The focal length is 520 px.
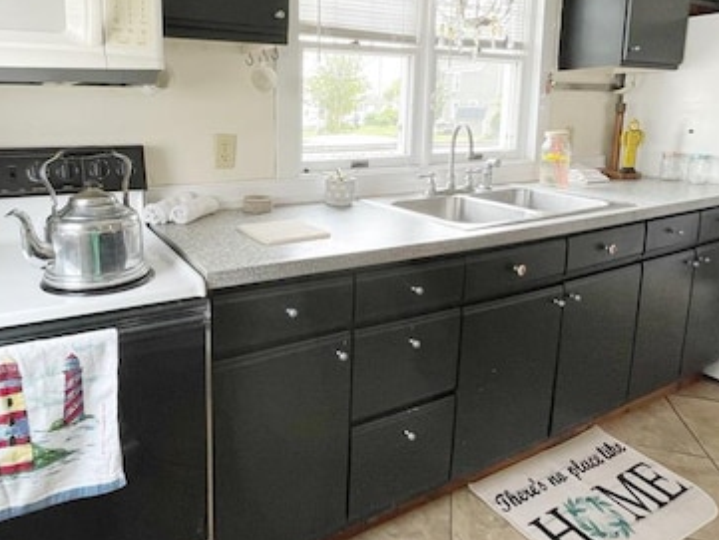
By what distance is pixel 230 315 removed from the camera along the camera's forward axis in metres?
1.24

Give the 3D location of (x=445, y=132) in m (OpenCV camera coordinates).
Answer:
(0.38, -0.66, 2.47)

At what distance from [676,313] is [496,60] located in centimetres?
136

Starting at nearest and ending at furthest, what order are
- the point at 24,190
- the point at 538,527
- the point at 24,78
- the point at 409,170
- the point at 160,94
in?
the point at 24,78
the point at 24,190
the point at 160,94
the point at 538,527
the point at 409,170

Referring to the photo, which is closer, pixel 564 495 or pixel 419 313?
pixel 419 313

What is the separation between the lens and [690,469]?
2301 millimetres

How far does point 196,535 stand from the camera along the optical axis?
1.28 metres

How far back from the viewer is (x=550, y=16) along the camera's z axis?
2.62m

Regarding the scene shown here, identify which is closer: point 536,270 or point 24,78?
point 24,78

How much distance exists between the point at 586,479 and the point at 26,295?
2.00 m

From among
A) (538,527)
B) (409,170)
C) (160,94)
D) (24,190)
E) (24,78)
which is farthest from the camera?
(409,170)

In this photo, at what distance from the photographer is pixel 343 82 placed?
2.10m

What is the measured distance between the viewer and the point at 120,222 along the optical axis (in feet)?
3.53

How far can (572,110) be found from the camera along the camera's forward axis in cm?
287

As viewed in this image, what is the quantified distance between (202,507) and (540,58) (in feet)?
8.10

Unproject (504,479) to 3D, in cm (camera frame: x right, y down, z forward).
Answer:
(50, 73, 213)

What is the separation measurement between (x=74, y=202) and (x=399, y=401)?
1074mm

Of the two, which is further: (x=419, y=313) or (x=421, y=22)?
(x=421, y=22)

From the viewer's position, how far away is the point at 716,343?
111 inches

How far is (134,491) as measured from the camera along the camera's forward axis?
1146 mm

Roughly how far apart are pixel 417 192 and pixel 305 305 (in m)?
1.13

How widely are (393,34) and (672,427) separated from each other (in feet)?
6.74

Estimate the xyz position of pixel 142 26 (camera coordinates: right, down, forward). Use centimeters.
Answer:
(-53, -59, 114)
